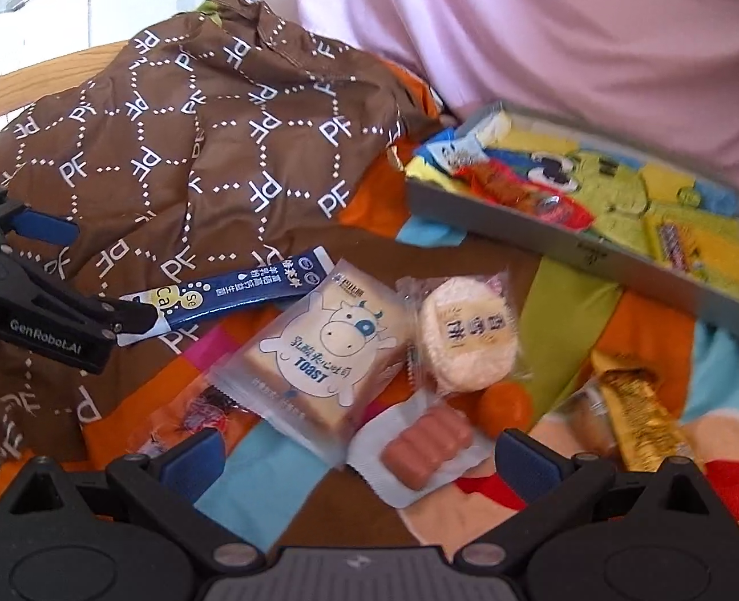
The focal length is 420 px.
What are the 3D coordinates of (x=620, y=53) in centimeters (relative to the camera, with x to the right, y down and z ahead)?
(31.1, -31.3, 39.3)

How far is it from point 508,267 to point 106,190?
14.61 inches

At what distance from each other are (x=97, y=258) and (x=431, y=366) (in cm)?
26.7

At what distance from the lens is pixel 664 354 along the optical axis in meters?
0.253

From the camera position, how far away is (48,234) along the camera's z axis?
0.225 meters

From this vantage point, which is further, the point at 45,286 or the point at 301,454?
the point at 301,454

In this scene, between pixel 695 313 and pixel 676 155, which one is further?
pixel 676 155

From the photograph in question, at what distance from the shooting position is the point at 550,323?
29.0cm

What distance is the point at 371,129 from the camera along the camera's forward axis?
1.294 feet

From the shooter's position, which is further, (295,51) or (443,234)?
(295,51)

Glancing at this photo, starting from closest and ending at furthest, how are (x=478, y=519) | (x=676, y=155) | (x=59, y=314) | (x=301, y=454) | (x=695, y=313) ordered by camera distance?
1. (x=59, y=314)
2. (x=478, y=519)
3. (x=301, y=454)
4. (x=695, y=313)
5. (x=676, y=155)

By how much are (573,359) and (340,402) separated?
6.57 inches

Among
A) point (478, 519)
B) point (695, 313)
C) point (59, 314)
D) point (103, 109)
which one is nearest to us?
point (59, 314)

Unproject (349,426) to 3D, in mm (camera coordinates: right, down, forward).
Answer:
(-11, 71, 235)

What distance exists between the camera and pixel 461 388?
0.833 feet

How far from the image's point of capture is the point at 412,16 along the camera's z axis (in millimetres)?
471

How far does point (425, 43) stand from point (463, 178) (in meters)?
0.245

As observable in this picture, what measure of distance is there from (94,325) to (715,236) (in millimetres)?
516

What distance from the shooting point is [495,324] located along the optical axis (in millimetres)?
268

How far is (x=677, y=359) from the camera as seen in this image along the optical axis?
9.70 inches

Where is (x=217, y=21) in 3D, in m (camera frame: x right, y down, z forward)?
(-0.173, -0.327, 0.392)

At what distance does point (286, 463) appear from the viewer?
0.220 m

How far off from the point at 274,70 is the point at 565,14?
37.2cm
